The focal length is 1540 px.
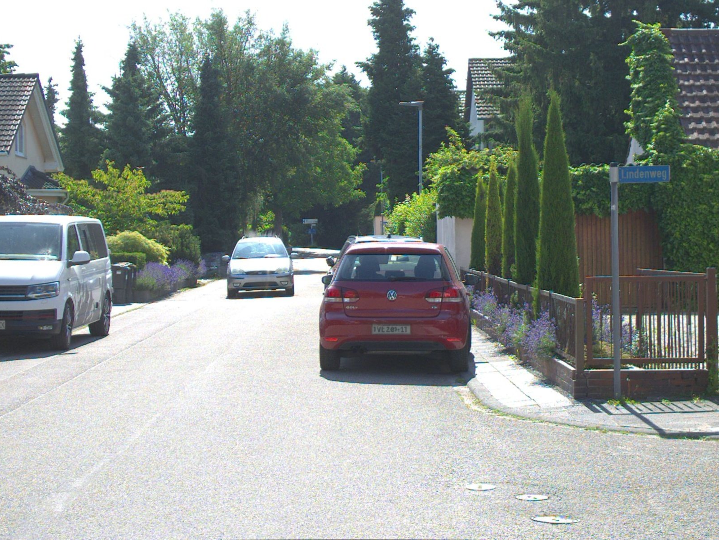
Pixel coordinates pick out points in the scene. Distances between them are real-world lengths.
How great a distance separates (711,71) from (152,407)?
19335 mm

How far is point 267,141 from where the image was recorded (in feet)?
220

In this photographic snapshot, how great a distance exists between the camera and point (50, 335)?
21517mm

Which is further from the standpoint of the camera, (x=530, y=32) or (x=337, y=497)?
(x=530, y=32)

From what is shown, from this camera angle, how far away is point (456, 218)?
3337 centimetres

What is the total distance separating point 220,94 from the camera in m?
63.4

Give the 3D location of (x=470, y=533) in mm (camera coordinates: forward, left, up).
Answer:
(8124, -583, -1375)

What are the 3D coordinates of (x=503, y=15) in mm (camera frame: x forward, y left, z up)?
(65540, -6103, 10767)

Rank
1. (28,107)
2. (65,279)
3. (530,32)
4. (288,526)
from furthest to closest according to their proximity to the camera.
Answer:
(530,32), (28,107), (65,279), (288,526)

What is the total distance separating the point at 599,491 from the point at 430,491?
1.03m

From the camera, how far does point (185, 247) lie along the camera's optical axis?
155 ft

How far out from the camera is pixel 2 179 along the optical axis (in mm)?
38373

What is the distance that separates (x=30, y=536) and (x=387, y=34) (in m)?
62.0

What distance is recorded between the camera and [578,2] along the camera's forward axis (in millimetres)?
55734

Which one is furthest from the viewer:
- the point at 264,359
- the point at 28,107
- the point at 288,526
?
the point at 28,107

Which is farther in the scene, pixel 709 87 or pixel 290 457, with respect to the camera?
pixel 709 87

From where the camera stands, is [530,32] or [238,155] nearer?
[530,32]

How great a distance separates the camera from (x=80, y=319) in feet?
71.8

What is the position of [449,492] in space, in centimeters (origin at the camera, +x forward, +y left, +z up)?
(953, -56, -136)

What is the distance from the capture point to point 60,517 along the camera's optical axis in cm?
860

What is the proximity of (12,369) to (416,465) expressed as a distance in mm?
9756

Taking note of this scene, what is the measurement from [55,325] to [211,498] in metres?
12.6

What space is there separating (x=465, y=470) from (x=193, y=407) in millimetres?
4399
